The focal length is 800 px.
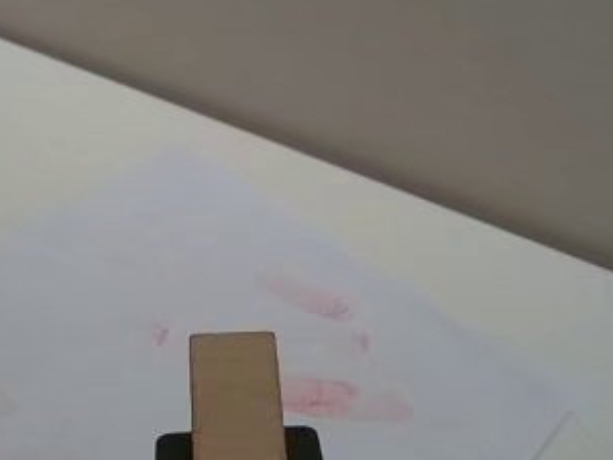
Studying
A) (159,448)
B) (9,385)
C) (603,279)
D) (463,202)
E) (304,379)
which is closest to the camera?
(159,448)

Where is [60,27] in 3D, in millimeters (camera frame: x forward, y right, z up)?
(416, -131, 108)

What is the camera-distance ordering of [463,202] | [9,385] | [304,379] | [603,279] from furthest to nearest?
[463,202] > [603,279] > [304,379] > [9,385]

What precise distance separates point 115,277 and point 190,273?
3.0 cm

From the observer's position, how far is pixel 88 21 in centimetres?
40.6

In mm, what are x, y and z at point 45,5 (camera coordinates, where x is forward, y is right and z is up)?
(411, -137, 119)

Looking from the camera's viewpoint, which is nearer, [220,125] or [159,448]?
[159,448]

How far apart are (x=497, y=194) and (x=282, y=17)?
12.3cm

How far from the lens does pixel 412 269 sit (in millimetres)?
340

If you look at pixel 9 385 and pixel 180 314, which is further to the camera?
pixel 180 314

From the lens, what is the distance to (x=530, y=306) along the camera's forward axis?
334mm

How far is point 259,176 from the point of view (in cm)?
36.9

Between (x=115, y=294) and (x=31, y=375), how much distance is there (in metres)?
0.05

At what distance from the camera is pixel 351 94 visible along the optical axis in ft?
1.21

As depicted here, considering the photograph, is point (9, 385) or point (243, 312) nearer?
point (9, 385)

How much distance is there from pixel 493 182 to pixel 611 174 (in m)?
0.05

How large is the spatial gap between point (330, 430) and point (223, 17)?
197mm

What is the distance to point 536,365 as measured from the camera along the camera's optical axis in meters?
0.31

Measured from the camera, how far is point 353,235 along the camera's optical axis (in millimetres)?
349

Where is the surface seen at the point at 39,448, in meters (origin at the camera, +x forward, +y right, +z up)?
(0.254, -0.088, -0.072)

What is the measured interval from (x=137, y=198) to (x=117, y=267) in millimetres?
42

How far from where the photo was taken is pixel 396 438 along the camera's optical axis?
0.924 ft

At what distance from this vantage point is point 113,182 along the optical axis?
1.156ft
